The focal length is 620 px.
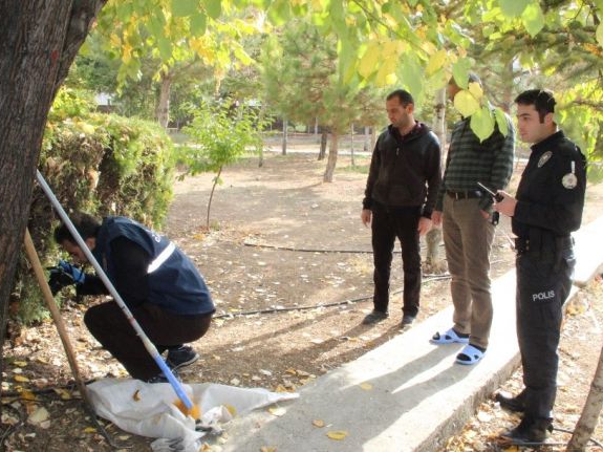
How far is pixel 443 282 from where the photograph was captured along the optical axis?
680cm

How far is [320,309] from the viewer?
5.85 metres

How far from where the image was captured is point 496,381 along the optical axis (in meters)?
4.21

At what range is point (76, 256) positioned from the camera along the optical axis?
3434 millimetres

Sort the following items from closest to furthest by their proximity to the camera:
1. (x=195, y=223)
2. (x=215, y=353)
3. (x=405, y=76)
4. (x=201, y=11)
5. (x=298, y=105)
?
(x=405, y=76) → (x=201, y=11) → (x=215, y=353) → (x=195, y=223) → (x=298, y=105)

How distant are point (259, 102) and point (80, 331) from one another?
15578 mm

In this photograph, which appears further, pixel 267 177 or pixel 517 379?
pixel 267 177

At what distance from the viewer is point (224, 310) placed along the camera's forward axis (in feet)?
18.4

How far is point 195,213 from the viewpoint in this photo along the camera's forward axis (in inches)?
452

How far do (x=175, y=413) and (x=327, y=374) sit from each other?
3.89 feet

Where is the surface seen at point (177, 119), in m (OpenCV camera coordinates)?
(-7.21, -6.23, 35.87)

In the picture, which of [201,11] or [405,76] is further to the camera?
[201,11]

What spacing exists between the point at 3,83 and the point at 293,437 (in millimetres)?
2173

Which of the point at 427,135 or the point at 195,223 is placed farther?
the point at 195,223

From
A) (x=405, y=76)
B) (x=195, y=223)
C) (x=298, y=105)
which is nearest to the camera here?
(x=405, y=76)

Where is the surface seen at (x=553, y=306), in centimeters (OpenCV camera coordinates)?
(135, 43, 332)

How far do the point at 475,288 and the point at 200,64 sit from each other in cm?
1524

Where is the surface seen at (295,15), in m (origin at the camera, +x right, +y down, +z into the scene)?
(-0.04, -1.23, 3.59)

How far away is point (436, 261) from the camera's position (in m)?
7.27

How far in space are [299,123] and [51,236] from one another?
13.9 meters

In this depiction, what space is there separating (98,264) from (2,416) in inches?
36.4

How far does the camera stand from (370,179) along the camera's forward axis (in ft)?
17.1

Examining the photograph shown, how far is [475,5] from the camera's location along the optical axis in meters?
3.91
